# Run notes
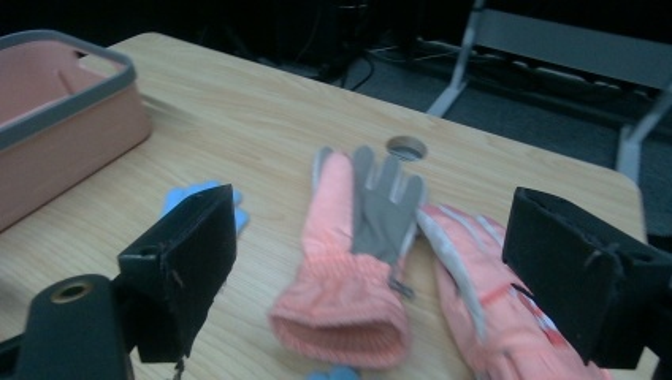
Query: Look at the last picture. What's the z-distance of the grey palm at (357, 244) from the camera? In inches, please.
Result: Seen from the camera, the grey palm at (357, 244) lies at a depth of 10.6 in.
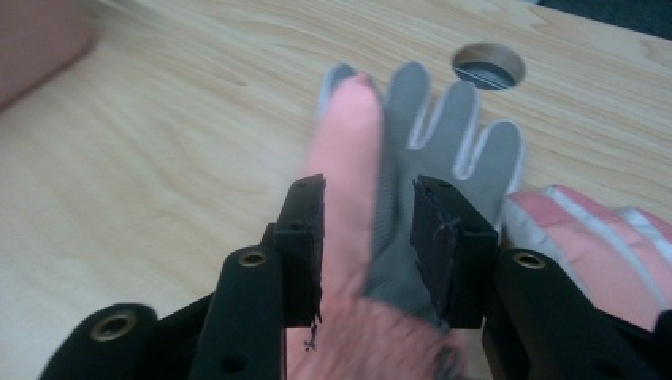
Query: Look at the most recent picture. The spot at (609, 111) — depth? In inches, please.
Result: The spot at (609, 111) sits 8.4 in from the camera.
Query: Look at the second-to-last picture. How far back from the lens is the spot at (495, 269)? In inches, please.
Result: The z-distance from the camera to the spot at (495, 269) is 9.5 in.
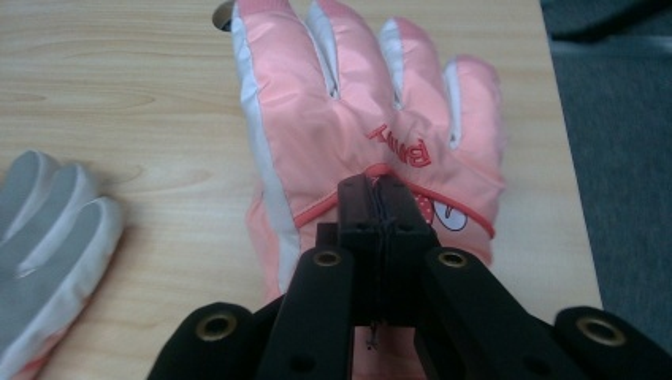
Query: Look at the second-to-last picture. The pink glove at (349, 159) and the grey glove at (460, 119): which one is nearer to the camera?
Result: Comparing the pink glove at (349, 159) with the grey glove at (460, 119), the nearer to the camera is the pink glove.
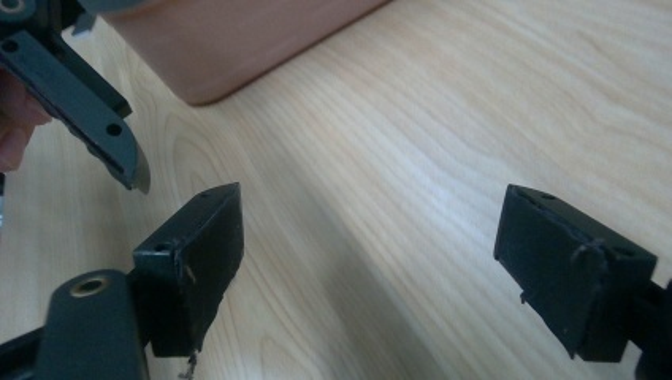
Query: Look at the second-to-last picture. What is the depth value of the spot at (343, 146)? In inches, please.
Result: Seen from the camera, the spot at (343, 146) lies at a depth of 5.1 in.
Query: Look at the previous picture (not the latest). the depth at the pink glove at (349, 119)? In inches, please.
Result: The camera is separated from the pink glove at (349, 119) by 5.1 in.
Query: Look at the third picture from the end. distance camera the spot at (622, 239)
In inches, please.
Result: The estimated depth of the spot at (622, 239) from the camera is 5.1 in.
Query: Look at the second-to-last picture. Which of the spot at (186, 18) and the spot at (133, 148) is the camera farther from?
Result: When the spot at (186, 18) and the spot at (133, 148) are compared by camera distance, the farther is the spot at (186, 18).
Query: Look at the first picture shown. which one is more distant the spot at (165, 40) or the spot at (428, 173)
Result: Of the spot at (165, 40) and the spot at (428, 173), the one sitting further away is the spot at (165, 40).
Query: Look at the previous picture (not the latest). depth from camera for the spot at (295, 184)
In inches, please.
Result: The spot at (295, 184) appears at a camera distance of 5.0 in.
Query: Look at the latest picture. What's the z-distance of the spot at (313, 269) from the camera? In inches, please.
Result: The camera is separated from the spot at (313, 269) by 6.0 in.
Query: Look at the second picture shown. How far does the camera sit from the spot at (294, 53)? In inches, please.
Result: The range from the camera to the spot at (294, 53) is 10.4 in.
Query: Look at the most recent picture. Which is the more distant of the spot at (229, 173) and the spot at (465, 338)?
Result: For the spot at (229, 173) versus the spot at (465, 338), the deeper object is the spot at (229, 173).
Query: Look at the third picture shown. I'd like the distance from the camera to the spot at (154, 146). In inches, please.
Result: The camera is separated from the spot at (154, 146) by 9.6 in.
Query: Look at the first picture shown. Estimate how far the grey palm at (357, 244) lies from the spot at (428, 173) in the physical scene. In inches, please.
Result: The distance separating the spot at (428, 173) and the grey palm at (357, 244) is roughly 6.3 in.
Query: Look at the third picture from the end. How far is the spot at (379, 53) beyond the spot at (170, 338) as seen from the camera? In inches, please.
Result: The extra depth of the spot at (379, 53) over the spot at (170, 338) is 7.6 in.
